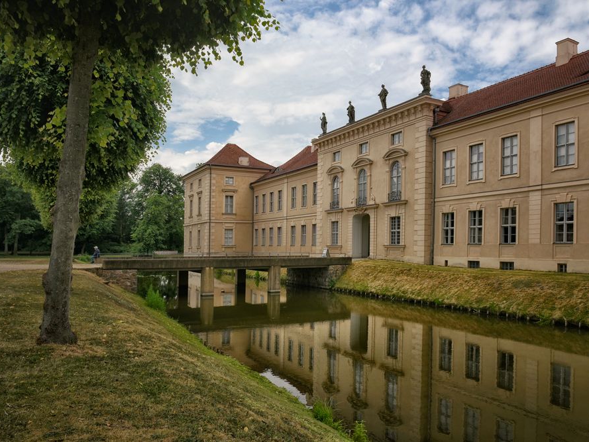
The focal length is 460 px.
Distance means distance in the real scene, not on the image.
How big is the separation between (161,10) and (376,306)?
18864 mm

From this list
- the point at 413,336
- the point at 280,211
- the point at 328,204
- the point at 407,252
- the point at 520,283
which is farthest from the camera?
the point at 280,211

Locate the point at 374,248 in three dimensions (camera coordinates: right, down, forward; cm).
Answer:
(562, 191, 3205)

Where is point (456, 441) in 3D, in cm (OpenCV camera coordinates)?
(263, 358, 740)

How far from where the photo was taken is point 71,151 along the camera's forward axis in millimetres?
6778

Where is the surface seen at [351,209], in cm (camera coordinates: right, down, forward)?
(427, -84, 3430)

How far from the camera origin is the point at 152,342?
26.4 ft

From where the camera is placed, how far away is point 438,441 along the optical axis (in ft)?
24.6

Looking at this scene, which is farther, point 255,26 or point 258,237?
point 258,237

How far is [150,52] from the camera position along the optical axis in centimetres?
780

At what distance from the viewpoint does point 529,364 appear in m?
11.7

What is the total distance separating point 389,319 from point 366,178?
53.0 feet

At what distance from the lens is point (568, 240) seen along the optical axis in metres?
20.7

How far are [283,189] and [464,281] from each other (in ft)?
88.4

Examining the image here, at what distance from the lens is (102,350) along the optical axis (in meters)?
6.65

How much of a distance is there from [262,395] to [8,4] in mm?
6607

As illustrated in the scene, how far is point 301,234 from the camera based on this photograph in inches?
1679

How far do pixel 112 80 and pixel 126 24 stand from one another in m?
4.80

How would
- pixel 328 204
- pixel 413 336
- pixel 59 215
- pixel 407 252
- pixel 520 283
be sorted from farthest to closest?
pixel 328 204, pixel 407 252, pixel 520 283, pixel 413 336, pixel 59 215

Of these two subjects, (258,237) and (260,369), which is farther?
(258,237)

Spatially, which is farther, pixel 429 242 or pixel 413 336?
pixel 429 242

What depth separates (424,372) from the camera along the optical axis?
1132 centimetres

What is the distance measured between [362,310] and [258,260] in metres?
8.81
